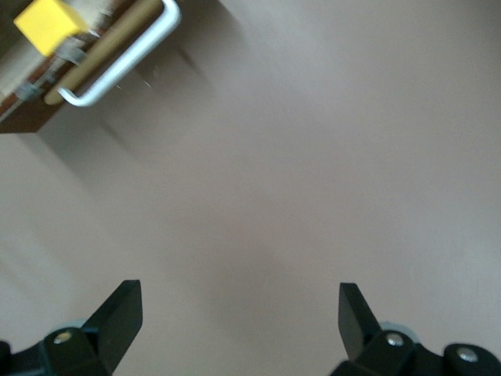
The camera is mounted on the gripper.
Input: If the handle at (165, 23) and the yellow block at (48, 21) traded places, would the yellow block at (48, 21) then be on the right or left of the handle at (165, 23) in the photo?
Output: right
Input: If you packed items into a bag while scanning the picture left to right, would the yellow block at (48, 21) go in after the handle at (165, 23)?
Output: no
